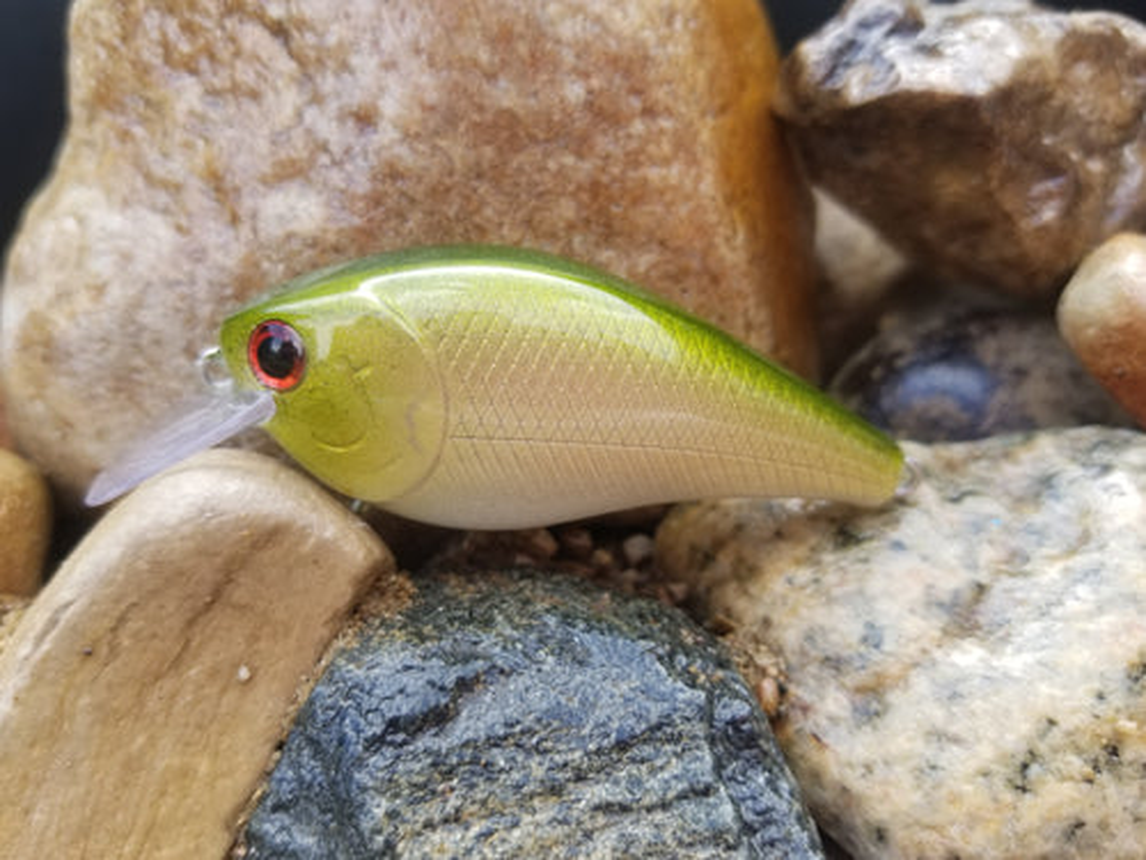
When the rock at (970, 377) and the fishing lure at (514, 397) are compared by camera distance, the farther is the rock.
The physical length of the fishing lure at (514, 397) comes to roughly 7.3 centimetres.
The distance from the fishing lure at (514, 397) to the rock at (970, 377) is 6.2 centimetres.
